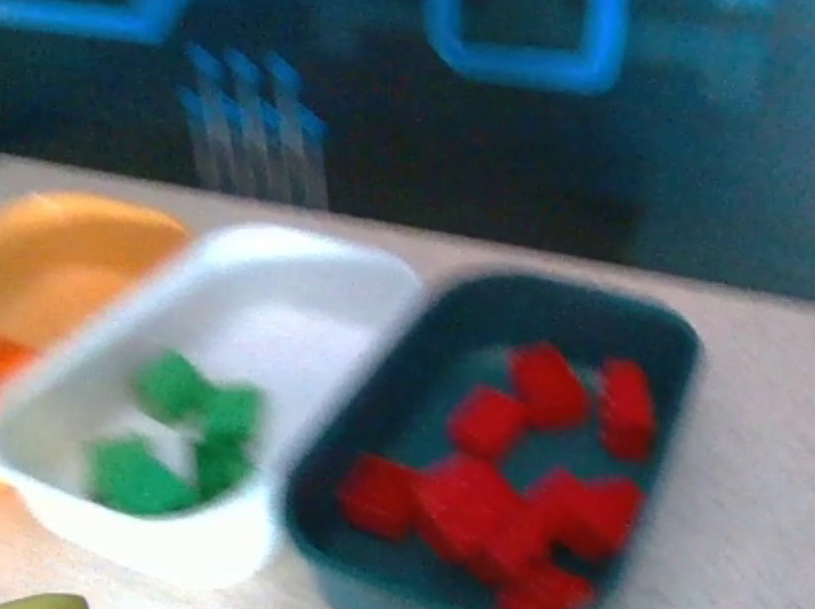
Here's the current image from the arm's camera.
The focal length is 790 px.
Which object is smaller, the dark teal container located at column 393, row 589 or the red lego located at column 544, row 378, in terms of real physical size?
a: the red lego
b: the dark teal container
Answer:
a
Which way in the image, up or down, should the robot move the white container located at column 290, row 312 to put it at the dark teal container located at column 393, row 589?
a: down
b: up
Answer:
a
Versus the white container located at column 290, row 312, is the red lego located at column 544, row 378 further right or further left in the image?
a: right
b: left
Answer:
a
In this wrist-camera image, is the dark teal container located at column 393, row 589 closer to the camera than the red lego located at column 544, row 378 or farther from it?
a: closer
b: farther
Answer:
a
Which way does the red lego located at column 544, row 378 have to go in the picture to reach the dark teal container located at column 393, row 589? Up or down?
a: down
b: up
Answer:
a
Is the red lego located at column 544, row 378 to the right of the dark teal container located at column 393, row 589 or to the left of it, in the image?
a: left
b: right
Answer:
b
